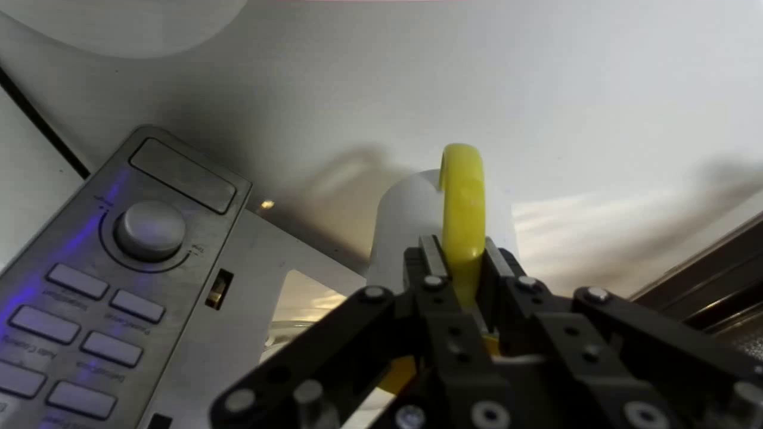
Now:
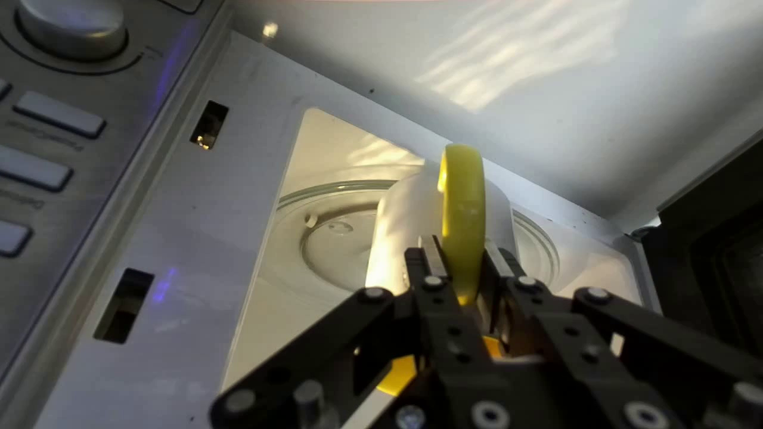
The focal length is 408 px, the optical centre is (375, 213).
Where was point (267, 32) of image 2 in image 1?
[264, 205]
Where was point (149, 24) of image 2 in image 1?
[195, 226]
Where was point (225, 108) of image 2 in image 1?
[231, 274]
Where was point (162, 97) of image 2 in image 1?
[200, 285]
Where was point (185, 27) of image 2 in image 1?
[218, 226]
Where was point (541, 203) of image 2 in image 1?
hidden
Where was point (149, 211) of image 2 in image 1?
[173, 365]
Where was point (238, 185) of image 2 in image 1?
[235, 339]
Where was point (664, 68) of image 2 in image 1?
[538, 268]
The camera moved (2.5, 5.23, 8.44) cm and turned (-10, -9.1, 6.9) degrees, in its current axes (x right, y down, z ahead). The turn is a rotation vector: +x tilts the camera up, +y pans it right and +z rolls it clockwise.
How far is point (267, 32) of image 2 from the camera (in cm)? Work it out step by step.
In image 1: (264, 205)
Lens distortion: small
Without the rotation = (264, 205) rotated by (10, 9.1, -6.9) degrees = (326, 144)
Disparity in y = 144 - 32 = 112 px
Pixels from centre = 144 - 213 = -69 px
Depth = (focal length * move down - pixels from centre * move ahead) / disparity = (408 * 5.23 - (-69) * 8.44) / 112 = (2133.84 - (-582.36)) / 112 = 2716.2 / 112 = 24.3 cm
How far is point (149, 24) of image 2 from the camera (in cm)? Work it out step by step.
In image 1: (195, 226)
Lens distortion: small
Without the rotation = (195, 226) rotated by (10, 9.1, -6.9) degrees = (266, 172)
Disparity in y = 172 - 24 = 148 px
Pixels from centre = 172 - 213 = -41 px
Depth = (focal length * move down - pixels from centre * move ahead) / disparity = (408 * 5.23 - (-41) * 8.44) / 148 = (2133.84 - (-346.04)) / 148 = 2479.88 / 148 = 16.8 cm
